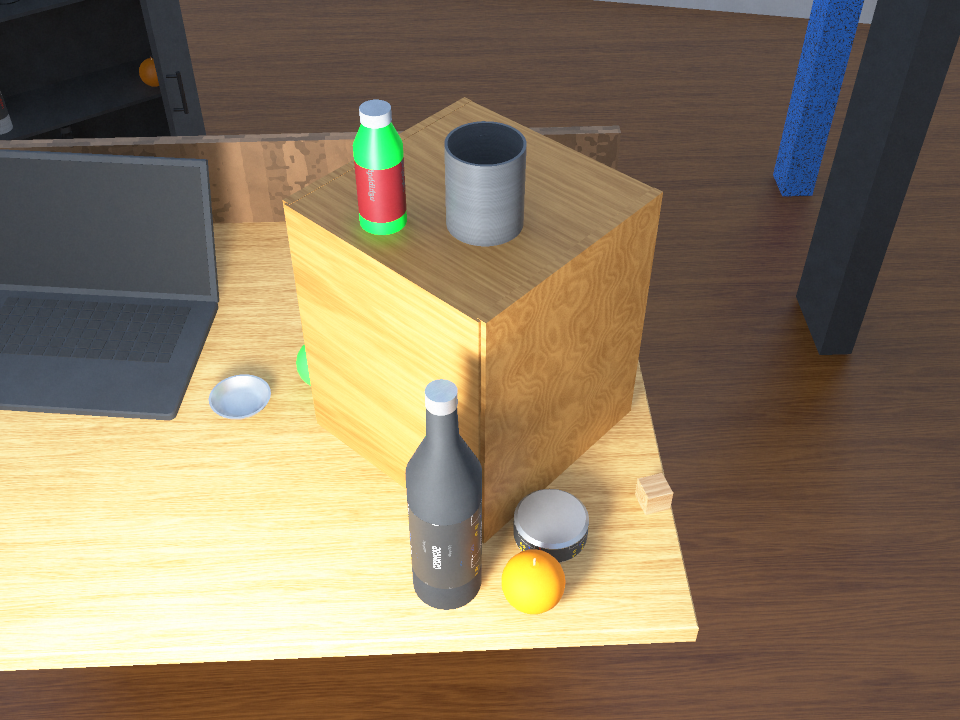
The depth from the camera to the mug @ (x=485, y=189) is 1.02 m.
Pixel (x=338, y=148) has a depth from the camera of 1.57 m.
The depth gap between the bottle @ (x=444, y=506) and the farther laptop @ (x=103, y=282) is 0.47 m.
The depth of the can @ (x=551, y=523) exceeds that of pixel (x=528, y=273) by 0.16 m.
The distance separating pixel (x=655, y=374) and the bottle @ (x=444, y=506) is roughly 1.63 m.
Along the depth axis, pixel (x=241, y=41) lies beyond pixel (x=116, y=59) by 0.78 m.
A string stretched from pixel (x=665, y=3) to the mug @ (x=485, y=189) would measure 3.27 m.
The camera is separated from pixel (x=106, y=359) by 1.42 m.
